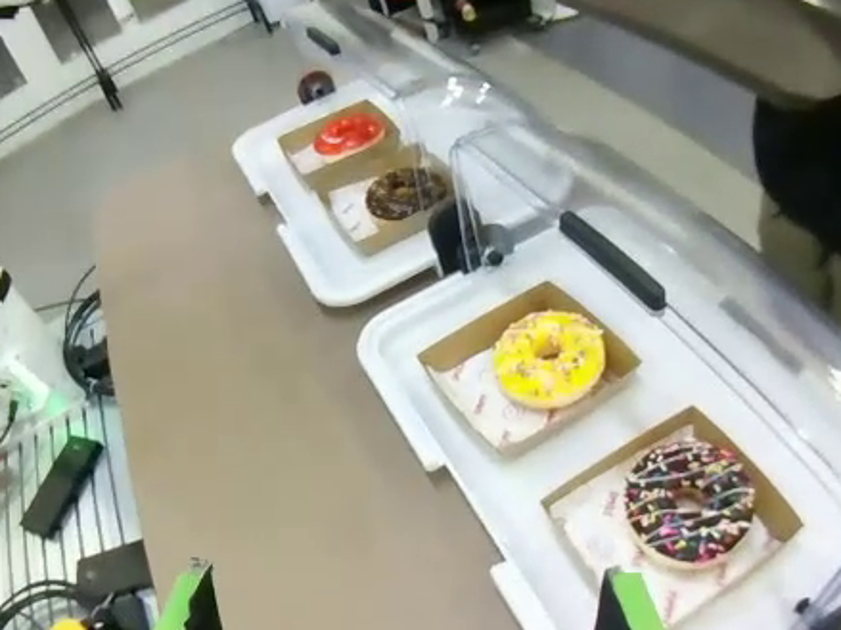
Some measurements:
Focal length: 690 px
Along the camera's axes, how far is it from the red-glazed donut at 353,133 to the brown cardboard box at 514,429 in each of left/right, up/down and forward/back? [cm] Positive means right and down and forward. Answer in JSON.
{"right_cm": 14.0, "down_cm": 36.5, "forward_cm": -30.3}
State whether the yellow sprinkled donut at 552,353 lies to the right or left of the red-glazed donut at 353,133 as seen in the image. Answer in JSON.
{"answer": "right"}
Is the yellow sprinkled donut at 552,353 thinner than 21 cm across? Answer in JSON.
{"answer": true}
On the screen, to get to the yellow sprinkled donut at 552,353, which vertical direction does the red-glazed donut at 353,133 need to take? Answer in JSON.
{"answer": "down"}
